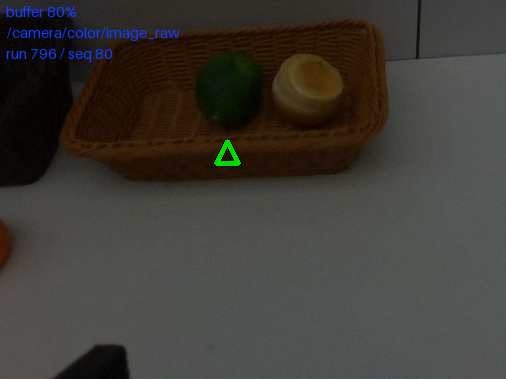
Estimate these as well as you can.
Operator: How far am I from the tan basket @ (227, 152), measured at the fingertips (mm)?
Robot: It measures 390 millimeters.
